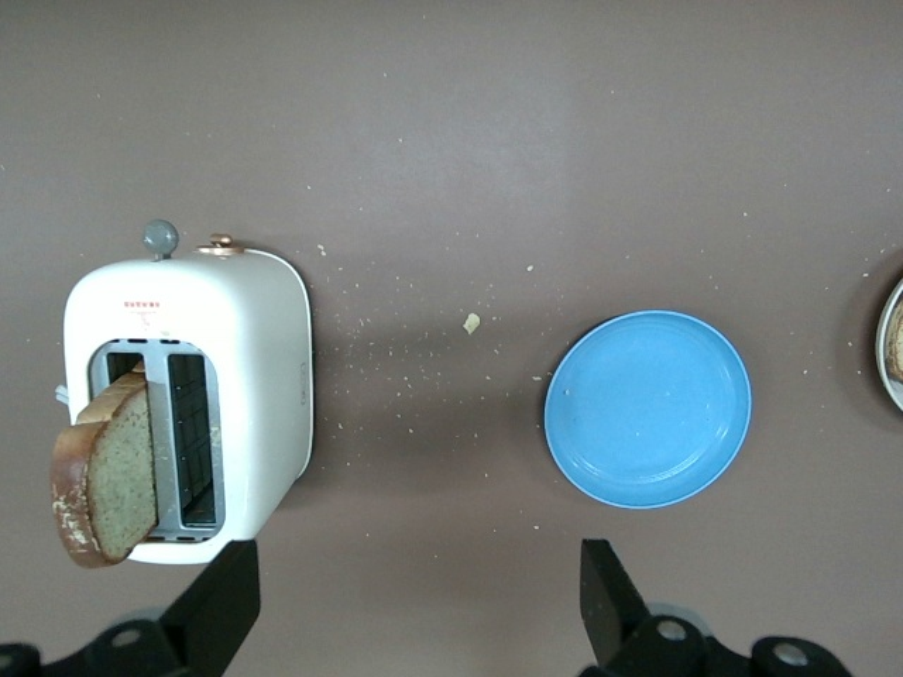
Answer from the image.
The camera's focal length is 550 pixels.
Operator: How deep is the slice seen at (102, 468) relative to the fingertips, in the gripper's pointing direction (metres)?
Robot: 0.158 m
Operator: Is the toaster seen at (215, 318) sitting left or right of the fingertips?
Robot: Left
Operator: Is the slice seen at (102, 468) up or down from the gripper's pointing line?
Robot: Down
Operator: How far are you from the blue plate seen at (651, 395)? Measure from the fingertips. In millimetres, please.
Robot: 423 mm
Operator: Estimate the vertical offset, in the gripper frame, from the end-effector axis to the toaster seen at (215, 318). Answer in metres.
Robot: Up: 0.062 m
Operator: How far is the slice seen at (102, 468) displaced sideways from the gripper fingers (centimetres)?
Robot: Left: 20.2 cm
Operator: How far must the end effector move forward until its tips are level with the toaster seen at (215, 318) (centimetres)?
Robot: 20.4 cm
